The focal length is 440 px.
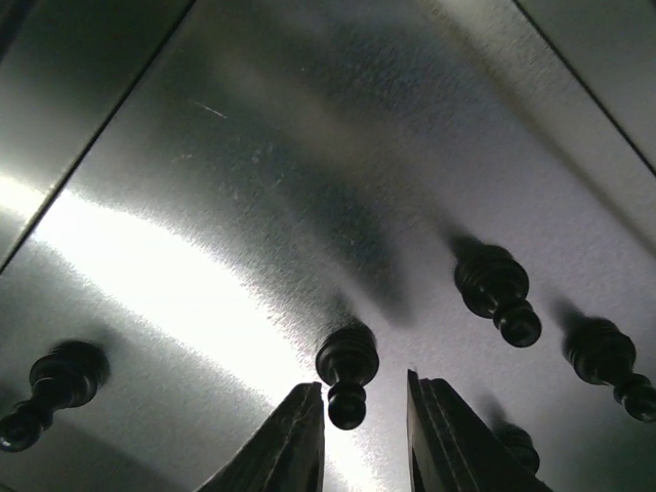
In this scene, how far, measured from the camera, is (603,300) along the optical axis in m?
0.105

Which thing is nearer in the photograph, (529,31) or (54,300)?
(529,31)

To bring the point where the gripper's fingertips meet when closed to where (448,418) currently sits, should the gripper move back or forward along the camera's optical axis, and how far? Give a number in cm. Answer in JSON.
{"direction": "back", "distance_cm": 2.3}

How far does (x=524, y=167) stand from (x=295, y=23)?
0.057 metres

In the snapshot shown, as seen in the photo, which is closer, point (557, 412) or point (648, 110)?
point (648, 110)

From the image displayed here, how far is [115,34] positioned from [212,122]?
0.024 meters

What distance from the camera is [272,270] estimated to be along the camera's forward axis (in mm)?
106

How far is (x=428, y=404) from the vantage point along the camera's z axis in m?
0.080

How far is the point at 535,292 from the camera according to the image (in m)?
0.105

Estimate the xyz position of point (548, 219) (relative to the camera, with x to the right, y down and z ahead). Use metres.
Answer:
(0.052, -0.006, 0.098)

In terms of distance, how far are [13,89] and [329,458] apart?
11.8 centimetres

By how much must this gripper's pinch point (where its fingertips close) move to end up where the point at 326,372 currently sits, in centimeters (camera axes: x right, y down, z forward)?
(-1.0, -0.4, 1.2)

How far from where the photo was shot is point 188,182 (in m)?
0.099

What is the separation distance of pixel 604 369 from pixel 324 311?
0.228ft

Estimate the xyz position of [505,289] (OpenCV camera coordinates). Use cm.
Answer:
(3.9, 0.9, 9.3)

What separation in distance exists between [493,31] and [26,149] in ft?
0.329

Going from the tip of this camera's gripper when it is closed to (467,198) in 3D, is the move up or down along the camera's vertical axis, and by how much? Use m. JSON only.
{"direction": "up", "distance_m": 0.046}

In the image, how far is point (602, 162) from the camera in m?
0.093

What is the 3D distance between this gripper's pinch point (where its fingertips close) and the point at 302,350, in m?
0.027

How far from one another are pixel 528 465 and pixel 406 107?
10.0 cm

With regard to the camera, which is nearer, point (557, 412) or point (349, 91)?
point (349, 91)

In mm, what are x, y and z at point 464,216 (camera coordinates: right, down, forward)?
(32, -7, 99)

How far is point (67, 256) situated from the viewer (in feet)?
0.349

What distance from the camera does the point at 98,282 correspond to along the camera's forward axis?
0.356 feet

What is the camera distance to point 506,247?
101 mm
